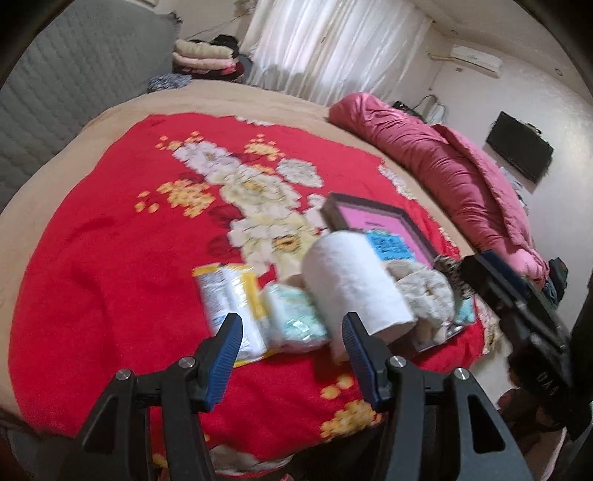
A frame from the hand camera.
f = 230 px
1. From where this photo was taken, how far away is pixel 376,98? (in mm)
1010 millimeters
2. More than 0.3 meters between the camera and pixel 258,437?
No
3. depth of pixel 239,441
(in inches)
5.8 inches
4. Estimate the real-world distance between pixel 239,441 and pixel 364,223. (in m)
0.401 meters
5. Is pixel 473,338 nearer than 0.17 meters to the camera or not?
No
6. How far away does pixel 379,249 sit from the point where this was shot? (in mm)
383 millimeters
